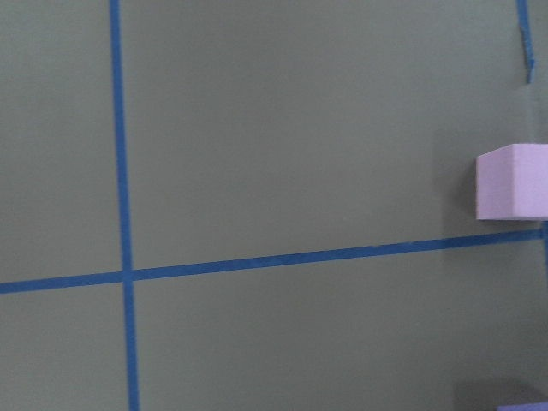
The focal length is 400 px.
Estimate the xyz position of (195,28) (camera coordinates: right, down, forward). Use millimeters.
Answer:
(-76, -174, 387)

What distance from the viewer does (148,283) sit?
374mm

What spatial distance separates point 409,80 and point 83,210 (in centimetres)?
33.6

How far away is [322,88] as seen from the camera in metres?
0.38

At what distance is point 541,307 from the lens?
1.225 feet

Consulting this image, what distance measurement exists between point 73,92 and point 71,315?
8.35 inches

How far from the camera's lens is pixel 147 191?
37.8cm

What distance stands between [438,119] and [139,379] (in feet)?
1.23

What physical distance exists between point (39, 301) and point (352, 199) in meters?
0.31

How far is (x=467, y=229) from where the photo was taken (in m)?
0.38

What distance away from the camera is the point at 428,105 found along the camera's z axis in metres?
0.38

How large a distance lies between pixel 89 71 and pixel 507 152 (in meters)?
0.39

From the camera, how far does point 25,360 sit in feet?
1.22

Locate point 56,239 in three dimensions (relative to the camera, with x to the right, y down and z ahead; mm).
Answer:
(-205, 30, 376)

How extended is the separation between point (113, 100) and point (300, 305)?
264mm

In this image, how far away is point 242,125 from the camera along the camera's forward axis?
381mm

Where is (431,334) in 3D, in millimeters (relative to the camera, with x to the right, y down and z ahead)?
(147, 119, 372)

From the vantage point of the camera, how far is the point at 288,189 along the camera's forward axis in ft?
1.24
